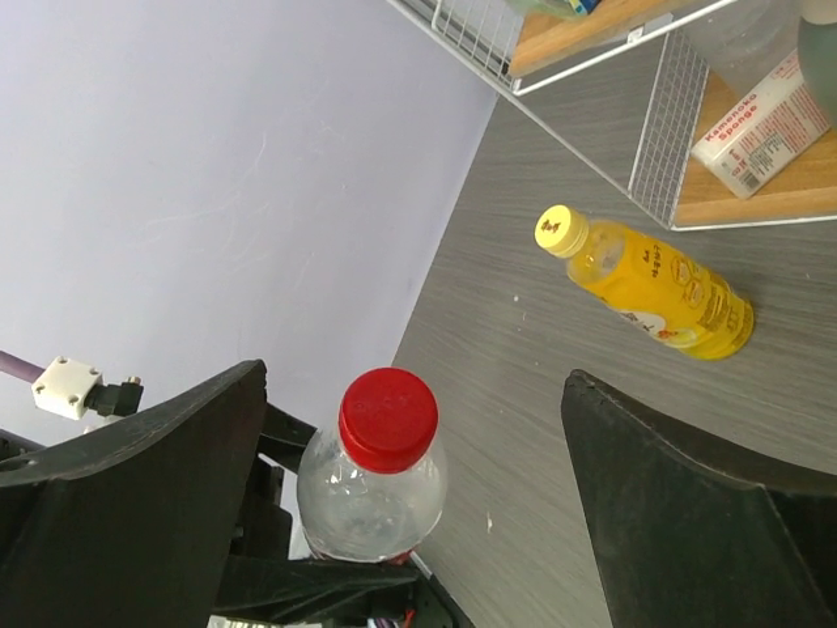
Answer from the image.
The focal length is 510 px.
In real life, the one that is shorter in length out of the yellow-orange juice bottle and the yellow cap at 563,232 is the yellow cap.
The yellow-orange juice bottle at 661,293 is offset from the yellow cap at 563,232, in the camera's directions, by 7.7 cm right, 3.6 cm down and 3.5 cm forward.
